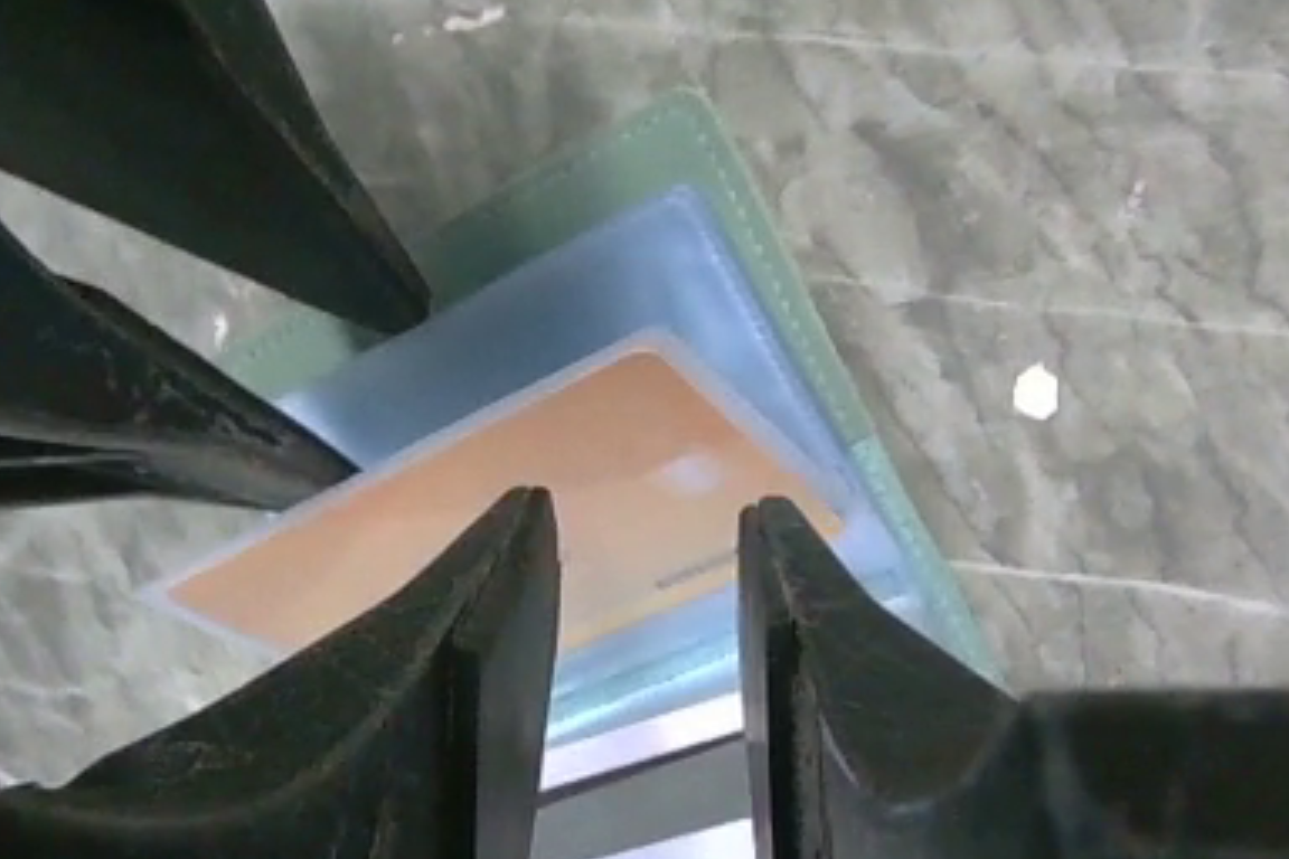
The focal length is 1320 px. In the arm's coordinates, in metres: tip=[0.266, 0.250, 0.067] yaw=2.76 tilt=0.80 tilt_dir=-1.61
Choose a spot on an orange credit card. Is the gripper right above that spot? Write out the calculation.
Orange credit card: pixel (652, 464)
Spot straight below the gripper: (761, 441)
Gap right in the image ≈ -0.015 m
Gap up in the image ≈ -0.004 m
Image right, in the arm's axes = (cos(yaw), sin(yaw)) = (cos(2.76), sin(2.76)) = (-0.928, 0.372)
Image up, in the arm's axes = (-sin(yaw), cos(yaw)) = (-0.372, -0.928)
Move = gap right * image right + gap up * image up = -0.015 * (-0.928, 0.372) + (-0.004) * (-0.372, -0.928) = (0.015, -0.002) m
New position = tip + move = (0.266, 0.250) + (0.015, -0.002) = (0.281, 0.248) m
Distance to move = sqrt(0.015^2 + (-0.002)^2) = 0.015 m
Lined up (within 0.02 m)? 0.015 < 0.02, so yes
